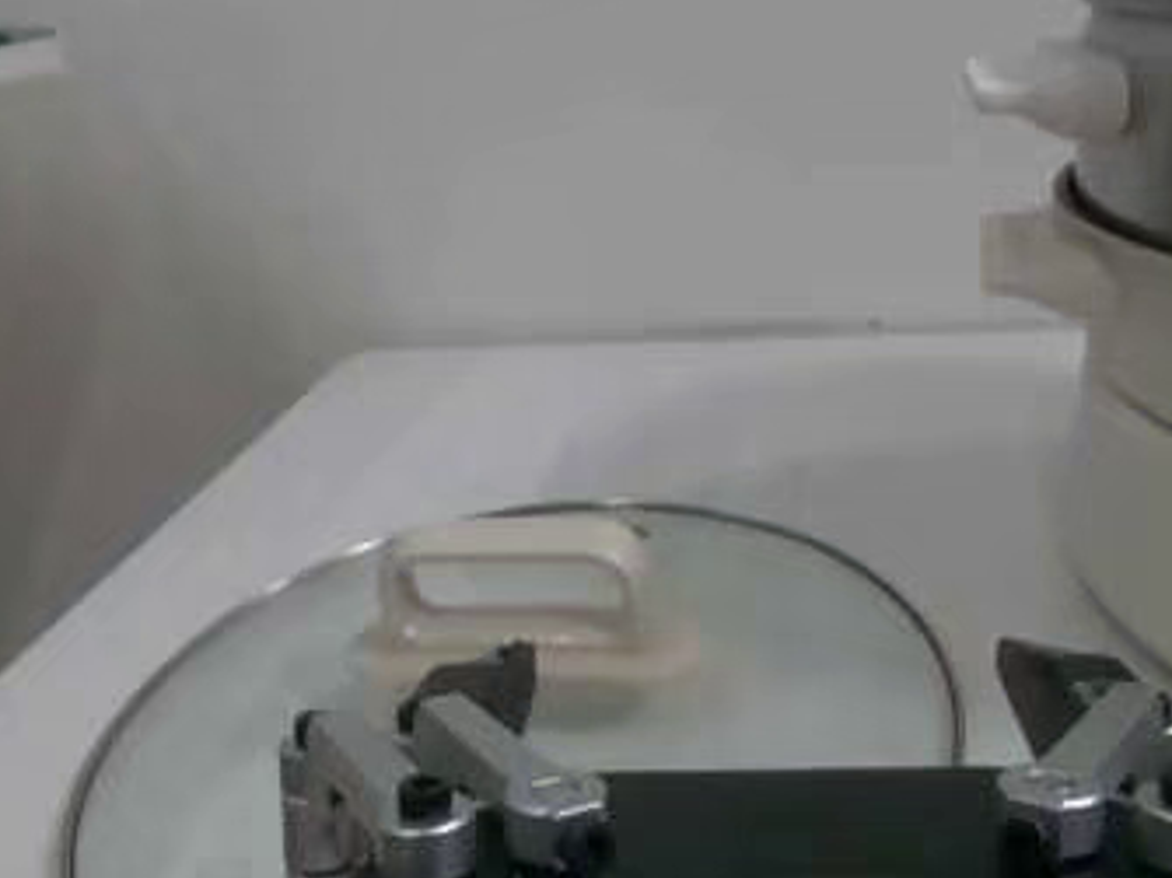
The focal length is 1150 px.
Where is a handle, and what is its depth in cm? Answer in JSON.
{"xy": [1061, 85], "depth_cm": 35.0}
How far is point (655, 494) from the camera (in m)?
0.537
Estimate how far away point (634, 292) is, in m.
0.737
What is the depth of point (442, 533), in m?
0.370
